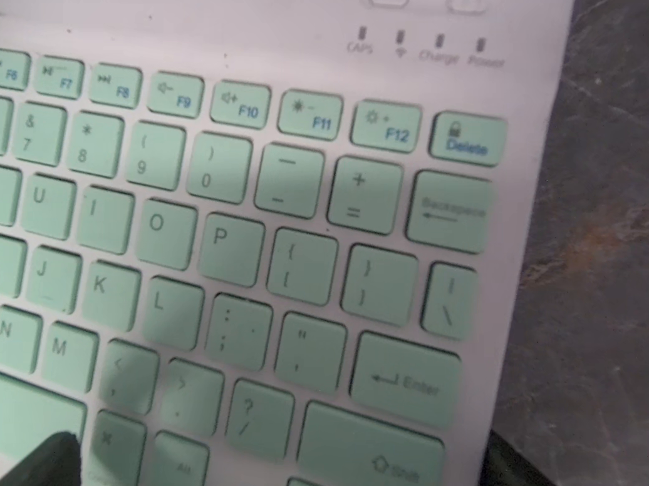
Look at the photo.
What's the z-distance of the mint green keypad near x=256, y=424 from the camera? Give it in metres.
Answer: 0.102 metres.
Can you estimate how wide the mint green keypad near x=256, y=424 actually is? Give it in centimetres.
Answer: 1.5 centimetres.
